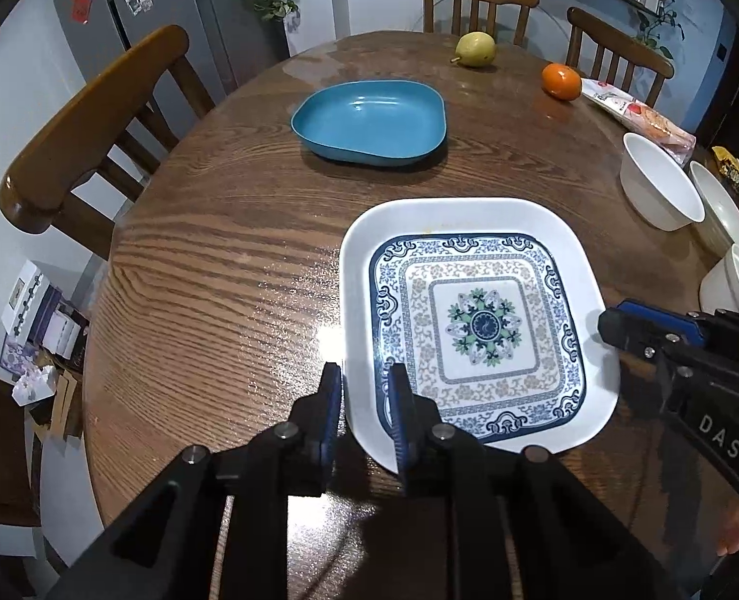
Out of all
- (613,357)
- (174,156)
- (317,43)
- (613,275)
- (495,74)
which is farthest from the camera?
(317,43)

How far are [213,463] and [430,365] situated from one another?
0.11 m

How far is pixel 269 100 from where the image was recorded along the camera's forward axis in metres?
0.29

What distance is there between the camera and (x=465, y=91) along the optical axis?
0.921ft

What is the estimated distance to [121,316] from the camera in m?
0.17

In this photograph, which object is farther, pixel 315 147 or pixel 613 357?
pixel 315 147

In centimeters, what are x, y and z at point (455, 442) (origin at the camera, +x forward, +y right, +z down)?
(7.4, 2.3, 3.8)

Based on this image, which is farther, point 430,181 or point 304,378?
point 430,181

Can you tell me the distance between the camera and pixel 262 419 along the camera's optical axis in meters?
0.14

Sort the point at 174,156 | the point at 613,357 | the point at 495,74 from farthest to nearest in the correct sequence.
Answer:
the point at 495,74 → the point at 174,156 → the point at 613,357

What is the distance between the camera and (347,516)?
0.12 meters

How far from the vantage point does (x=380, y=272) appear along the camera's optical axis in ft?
0.55

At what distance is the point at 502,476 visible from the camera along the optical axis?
0.214 feet

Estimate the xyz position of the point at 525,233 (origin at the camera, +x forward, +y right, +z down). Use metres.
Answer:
(0.171, 0.098, -0.041)

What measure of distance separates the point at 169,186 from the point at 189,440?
8.95 inches

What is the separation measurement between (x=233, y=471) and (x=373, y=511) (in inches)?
3.42

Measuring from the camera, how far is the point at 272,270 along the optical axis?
18.2 cm

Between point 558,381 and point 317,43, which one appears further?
point 317,43

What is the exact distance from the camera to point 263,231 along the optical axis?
0.20 metres

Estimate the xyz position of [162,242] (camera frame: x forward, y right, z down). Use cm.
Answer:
(20.0, -16.4, -4.5)

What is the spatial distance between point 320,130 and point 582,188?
0.24 meters

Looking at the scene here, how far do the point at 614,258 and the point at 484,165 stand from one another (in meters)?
0.13

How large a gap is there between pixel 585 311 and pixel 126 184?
47.1 centimetres
